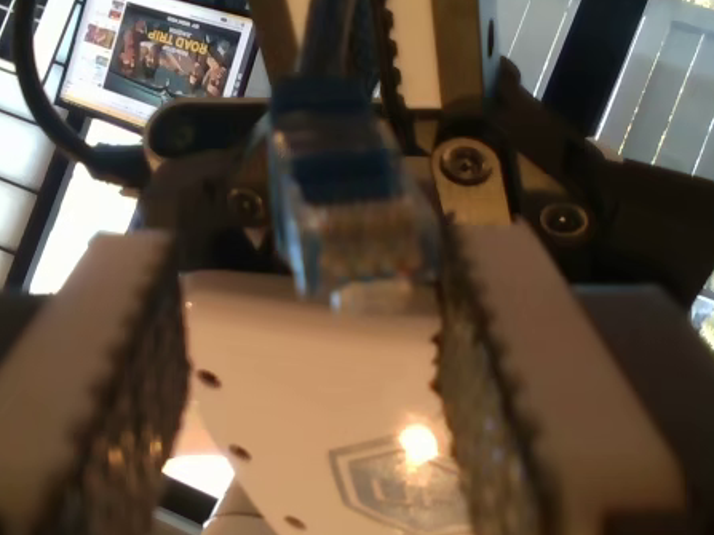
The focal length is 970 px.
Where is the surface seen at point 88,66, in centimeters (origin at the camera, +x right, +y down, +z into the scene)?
(-62.0, -46.5, 222.9)

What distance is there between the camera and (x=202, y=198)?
0.150 metres

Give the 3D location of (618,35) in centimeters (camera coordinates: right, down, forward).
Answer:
(69.5, -61.5, 261.6)

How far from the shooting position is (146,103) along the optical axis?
2194 millimetres

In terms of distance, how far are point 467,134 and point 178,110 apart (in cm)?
6.3

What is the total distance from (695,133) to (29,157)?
6.546ft

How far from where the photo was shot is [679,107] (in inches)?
121.58

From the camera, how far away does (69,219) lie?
260.1 cm

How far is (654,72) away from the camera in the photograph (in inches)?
121.88

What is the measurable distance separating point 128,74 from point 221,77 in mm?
238

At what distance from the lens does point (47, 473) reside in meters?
0.065

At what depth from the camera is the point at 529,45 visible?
10.046 ft

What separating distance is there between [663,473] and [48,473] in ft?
0.132

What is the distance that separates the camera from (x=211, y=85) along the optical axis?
212.7 centimetres

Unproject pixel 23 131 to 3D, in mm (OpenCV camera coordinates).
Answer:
(-876, -356, 2532)

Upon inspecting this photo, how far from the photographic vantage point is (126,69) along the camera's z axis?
86.47 inches

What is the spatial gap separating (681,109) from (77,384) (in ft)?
10.569
